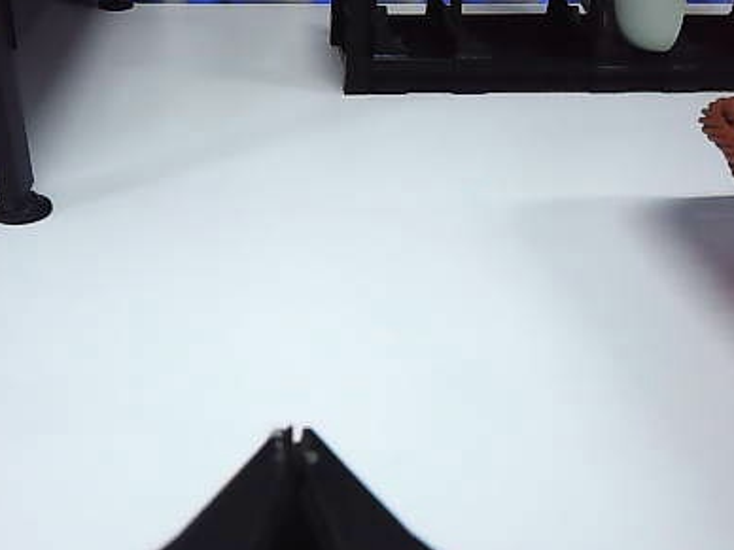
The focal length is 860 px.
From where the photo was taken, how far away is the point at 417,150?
1.595 ft

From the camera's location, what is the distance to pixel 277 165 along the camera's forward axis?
45.9 cm

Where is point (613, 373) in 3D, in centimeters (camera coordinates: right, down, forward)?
(9.0, 3.6, 32.5)

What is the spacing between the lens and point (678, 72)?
0.581 metres

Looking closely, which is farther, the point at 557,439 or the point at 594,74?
the point at 594,74

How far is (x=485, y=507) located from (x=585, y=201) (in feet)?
0.727

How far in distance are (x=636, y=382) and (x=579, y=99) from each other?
0.956 feet

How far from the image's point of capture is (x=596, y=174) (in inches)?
18.51

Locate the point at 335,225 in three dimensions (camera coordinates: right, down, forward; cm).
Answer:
(-1.5, -2.3, 40.6)

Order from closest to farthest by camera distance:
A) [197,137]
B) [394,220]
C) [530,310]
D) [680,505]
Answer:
1. [680,505]
2. [530,310]
3. [394,220]
4. [197,137]

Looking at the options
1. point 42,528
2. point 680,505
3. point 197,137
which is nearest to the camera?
point 42,528

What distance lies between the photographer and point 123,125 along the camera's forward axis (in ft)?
1.611

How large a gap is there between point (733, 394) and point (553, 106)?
0.275m

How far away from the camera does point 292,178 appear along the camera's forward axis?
447 mm

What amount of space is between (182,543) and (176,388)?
21.3 cm

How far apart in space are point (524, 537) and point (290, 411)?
87 mm

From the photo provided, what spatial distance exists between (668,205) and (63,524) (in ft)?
1.085

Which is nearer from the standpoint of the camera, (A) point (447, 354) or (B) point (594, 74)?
(A) point (447, 354)

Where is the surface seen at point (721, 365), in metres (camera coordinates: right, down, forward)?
(0.131, 0.034, 0.334)

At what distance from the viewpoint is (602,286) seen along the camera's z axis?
37.6 centimetres

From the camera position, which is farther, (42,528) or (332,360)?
(332,360)

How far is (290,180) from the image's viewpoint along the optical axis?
1.458ft

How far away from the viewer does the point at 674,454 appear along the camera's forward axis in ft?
0.954
